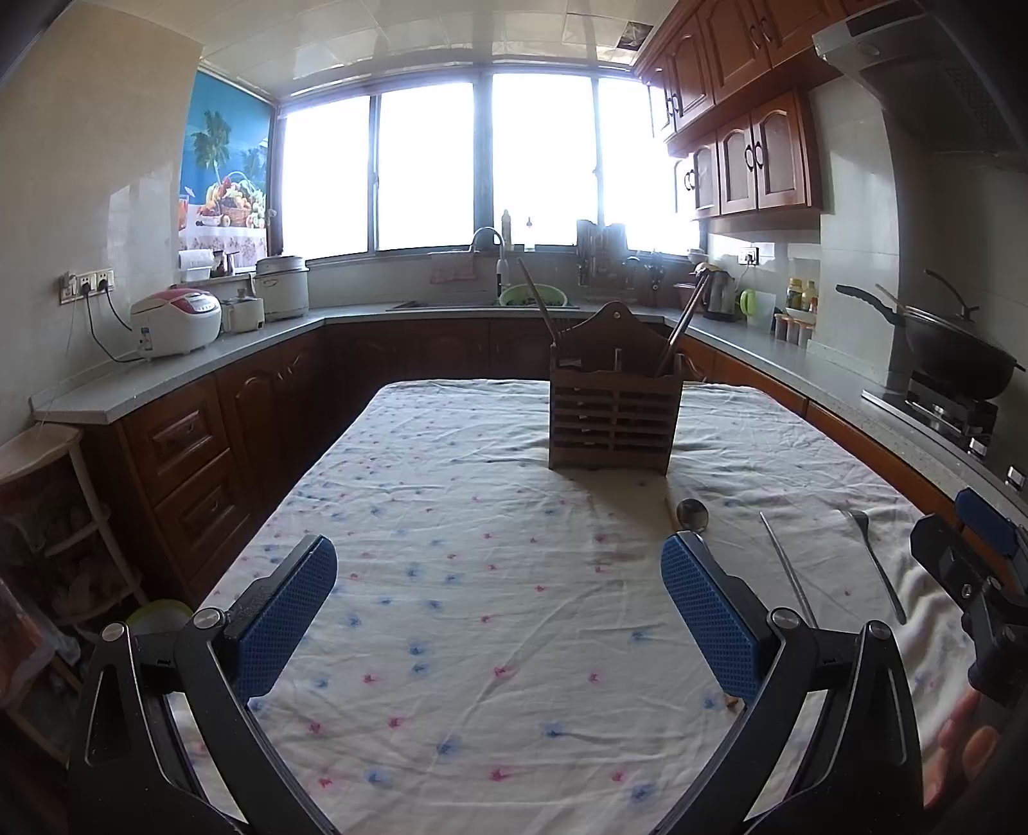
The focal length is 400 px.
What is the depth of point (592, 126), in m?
1.792
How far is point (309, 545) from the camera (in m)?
0.091
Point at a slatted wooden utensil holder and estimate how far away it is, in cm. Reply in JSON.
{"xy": [611, 413], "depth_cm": 41.2}
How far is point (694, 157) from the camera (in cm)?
141.6
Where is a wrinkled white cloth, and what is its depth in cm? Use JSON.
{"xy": [501, 668], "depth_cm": 20.8}
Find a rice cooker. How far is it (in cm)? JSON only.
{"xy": [180, 320], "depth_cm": 89.3}
